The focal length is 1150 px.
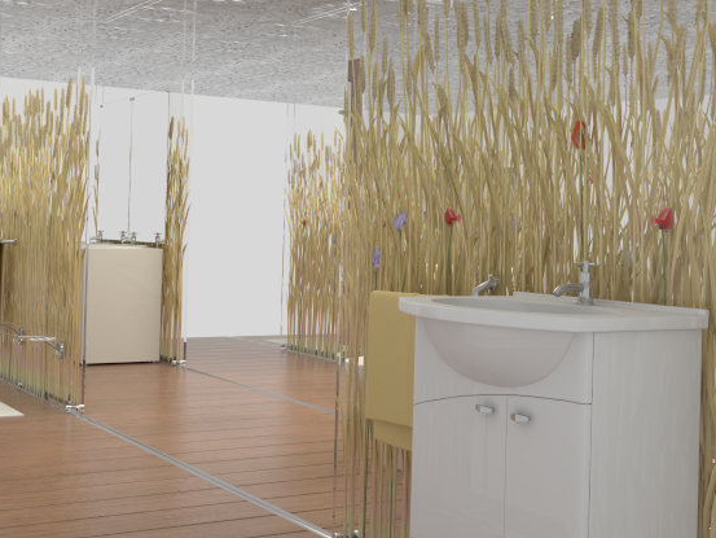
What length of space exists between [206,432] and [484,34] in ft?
9.95

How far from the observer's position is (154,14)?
8239 millimetres

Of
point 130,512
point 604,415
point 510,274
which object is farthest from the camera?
point 130,512

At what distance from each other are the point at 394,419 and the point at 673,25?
4.18 ft

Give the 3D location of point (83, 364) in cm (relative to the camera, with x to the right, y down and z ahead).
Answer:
(-140, 49, 586)

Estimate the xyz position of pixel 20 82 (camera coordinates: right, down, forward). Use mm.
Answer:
(-1985, -1095, 6681)

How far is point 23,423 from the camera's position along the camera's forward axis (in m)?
5.53

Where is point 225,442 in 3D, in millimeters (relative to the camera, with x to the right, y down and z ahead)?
(-594, 778, 5198)

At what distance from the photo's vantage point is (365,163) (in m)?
3.43

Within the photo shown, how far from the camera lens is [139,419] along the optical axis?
226 inches

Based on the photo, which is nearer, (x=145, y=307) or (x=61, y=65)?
(x=61, y=65)

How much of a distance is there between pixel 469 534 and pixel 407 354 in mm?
661

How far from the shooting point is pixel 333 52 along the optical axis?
853 centimetres

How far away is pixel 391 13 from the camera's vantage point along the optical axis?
3314 mm

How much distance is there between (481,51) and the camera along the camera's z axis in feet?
9.70

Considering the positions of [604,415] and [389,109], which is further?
[389,109]

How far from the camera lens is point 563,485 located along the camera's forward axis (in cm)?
224

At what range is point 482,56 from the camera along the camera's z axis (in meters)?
2.95

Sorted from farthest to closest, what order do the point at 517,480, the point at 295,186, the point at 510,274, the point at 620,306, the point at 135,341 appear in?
the point at 295,186
the point at 135,341
the point at 510,274
the point at 620,306
the point at 517,480

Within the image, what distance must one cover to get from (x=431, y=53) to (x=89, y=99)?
3.11 m

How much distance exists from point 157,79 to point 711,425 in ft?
21.2

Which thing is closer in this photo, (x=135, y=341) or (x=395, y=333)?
(x=395, y=333)

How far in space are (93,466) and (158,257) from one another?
138 inches
